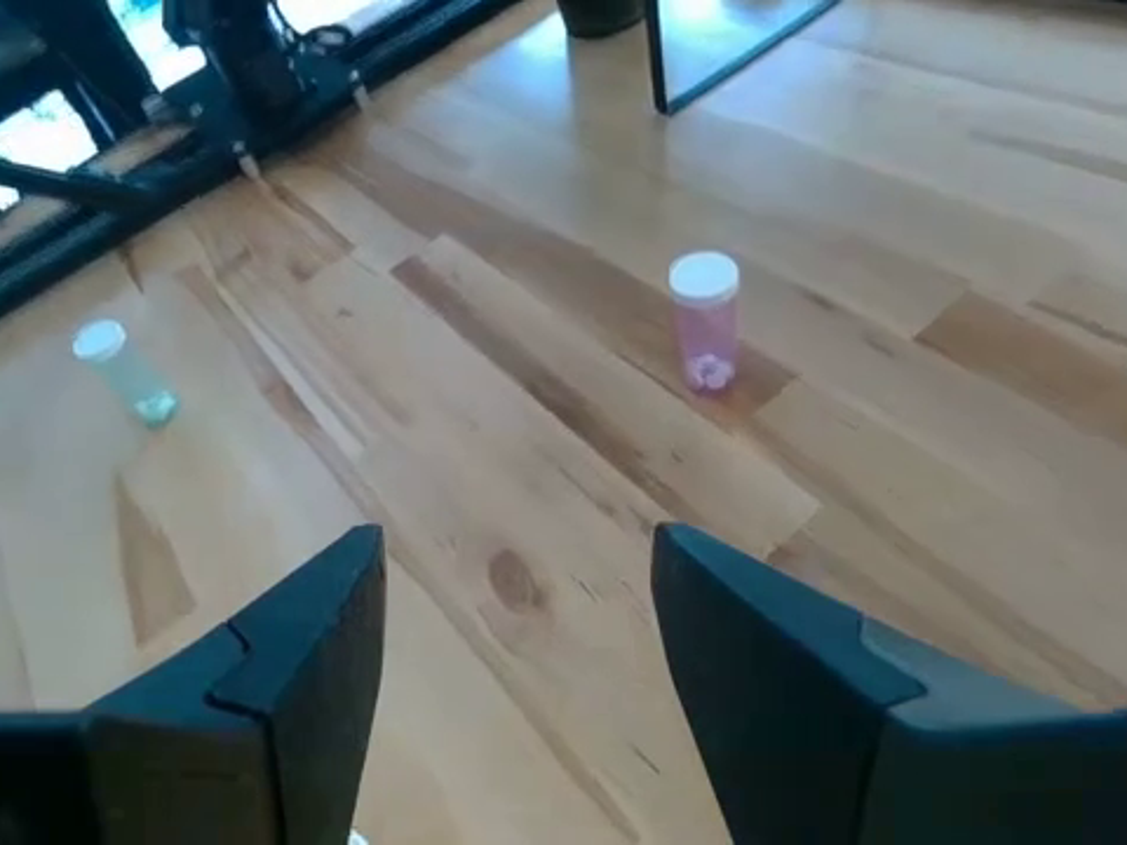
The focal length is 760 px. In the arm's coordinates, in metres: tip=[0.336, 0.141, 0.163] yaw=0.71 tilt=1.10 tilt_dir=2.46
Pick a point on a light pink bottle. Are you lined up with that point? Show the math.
Light pink bottle: at (703, 273)
Going straight down, the gripper lands at: (677, 834)
Gap right in the picture ≈ 0.050 m
Gap up in the picture ≈ 0.182 m
Picture right, in the arm's axes = (cos(yaw), sin(yaw)) = (cos(0.71), sin(0.71)) = (0.758, 0.652)
Picture up, in the arm's axes = (-sin(yaw), cos(yaw)) = (-0.652, 0.758)
Move = gap right · picture right + gap up · picture up = 0.050 · (0.758, 0.652) + 0.182 · (-0.652, 0.758) = (-0.081, 0.171) m
Goal = tip + move = (0.336, 0.141) + (-0.081, 0.171) = (0.255, 0.312) m
Distance to move = √((-0.081)² + 0.171²) = 0.189 m
Lined up (within 0.02 m)? 0.189 ≥ 0.02, so no
